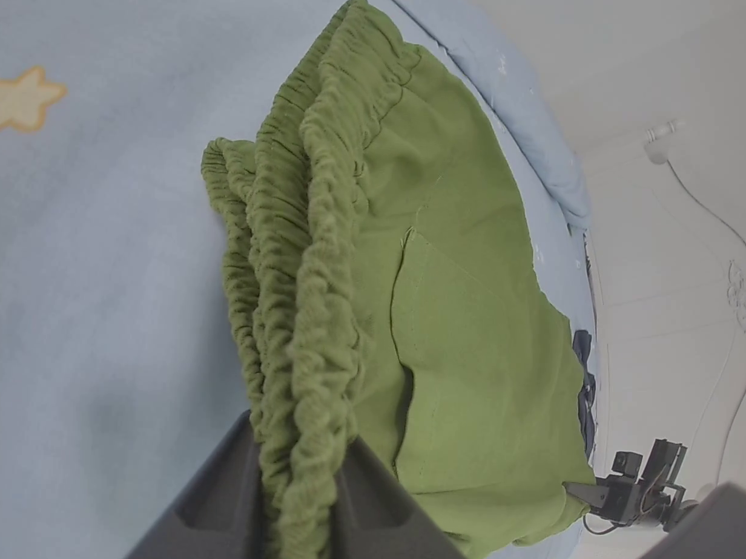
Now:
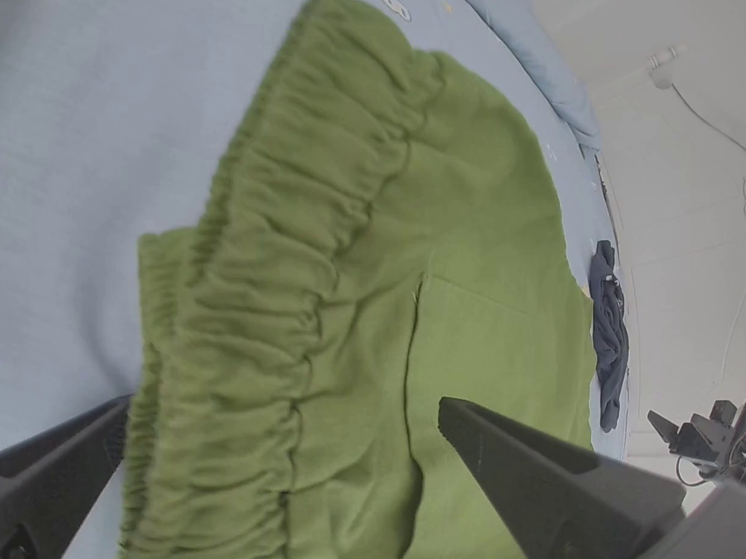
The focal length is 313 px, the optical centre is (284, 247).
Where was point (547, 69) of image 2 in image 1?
[545, 154]
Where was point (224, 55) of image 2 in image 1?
[160, 312]
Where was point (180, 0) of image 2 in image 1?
[108, 219]
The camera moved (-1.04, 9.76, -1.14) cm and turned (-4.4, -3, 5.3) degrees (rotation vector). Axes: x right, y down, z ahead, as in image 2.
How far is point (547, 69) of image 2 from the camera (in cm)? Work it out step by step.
Match in image 1: (545, 154)
Lens distortion: too large to triangulate
Estimated depth ~ 50.1 cm
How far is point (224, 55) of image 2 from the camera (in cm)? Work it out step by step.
Match in image 1: (160, 312)
Lens distortion: too large to triangulate
Estimated depth ~ 11.7 cm
